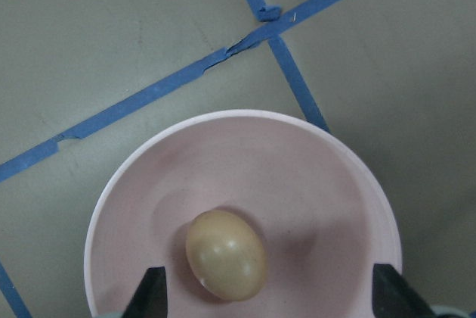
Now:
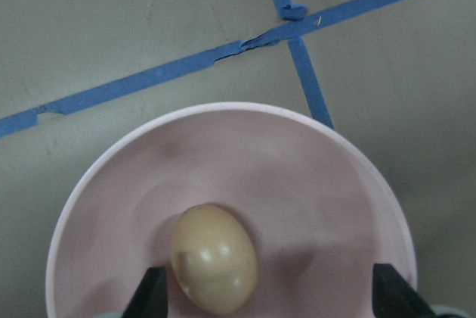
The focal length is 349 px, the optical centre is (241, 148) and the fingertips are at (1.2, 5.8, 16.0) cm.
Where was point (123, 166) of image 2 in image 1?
[134, 179]
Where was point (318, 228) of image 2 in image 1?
[317, 208]
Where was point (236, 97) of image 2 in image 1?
[227, 100]
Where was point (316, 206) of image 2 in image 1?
[313, 189]
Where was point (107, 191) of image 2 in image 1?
[125, 202]
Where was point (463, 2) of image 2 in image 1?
out of view
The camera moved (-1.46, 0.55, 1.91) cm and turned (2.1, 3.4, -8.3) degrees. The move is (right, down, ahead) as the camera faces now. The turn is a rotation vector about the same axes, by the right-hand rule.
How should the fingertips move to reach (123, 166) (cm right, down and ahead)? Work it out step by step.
In image 1: (134, 179)
Lens distortion: small
Without the rotation = (134, 179) rotated by (-2.1, -3.4, 8.3) degrees = (106, 175)
Disparity in x = 106 - 123 = -17 px
Pixels from centre = 106 - 241 = -135 px
Depth = (focal length · move right - pixels from centre · move ahead) / disparity = (349 · (-1.46) - (-135) · 1.91) / (-17) = (-509.54 - (-257.85)) / (-17) = -251.69 / (-17) = 14.8 cm
Right of the camera = (x - centre x) · depth / focal length = (123 - 241) · 14.8 / 349 = -5.0 cm
Down from the camera = (y - centre y) · depth / focal length = (166 - 148) · 14.8 / 349 = 0.8 cm
Offset = (right, down, depth) - fingertips = (-5.0, 0.8, 14.8) - (1.2, 5.8, 16.0) = (-6.2, -5.0, -1.2) cm
Between the fingers? no
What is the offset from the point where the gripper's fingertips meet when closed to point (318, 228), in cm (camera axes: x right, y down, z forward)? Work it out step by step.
In image 1: (317, 208)
Lens distortion: small
Without the rotation = (317, 208) rotated by (-2.1, -3.4, 8.3) degrees = (286, 229)
Disparity in x = 286 - 318 = -32 px
Pixels from centre = 286 - 241 = 45 px
Depth = (focal length · move right - pixels from centre · move ahead) / disparity = (349 · (-1.46) - 45 · 1.91) / (-32) = (-509.54 - 85.95) / (-32) = -595.49 / (-32) = 18.6 cm
Right of the camera = (x - centre x) · depth / focal length = (318 - 241) · 18.6 / 349 = 4.1 cm
Down from the camera = (y - centre y) · depth / focal length = (228 - 148) · 18.6 / 349 = 4.3 cm
Offset = (right, down, depth) - fingertips = (4.1, 4.3, 18.6) - (1.2, 5.8, 16.0) = (2.9, -1.5, 2.6) cm
Between the fingers? no
